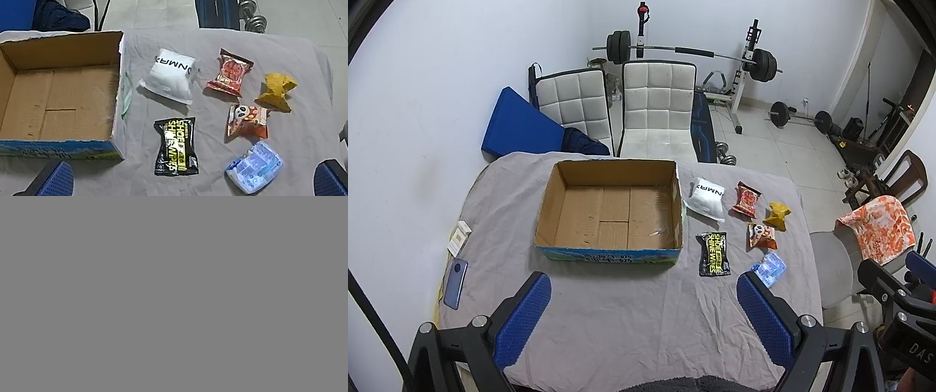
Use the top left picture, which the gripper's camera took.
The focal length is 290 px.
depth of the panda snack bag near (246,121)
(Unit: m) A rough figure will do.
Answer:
About 0.57 meters
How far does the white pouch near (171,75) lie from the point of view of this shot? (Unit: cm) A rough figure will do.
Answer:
About 62 centimeters
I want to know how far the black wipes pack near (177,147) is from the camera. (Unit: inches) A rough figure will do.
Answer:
About 23 inches
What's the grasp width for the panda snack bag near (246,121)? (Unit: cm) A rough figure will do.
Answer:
About 8 centimeters
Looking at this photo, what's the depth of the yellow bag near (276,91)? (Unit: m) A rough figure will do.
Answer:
About 0.61 meters
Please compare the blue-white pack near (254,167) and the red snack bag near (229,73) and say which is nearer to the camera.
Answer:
The blue-white pack
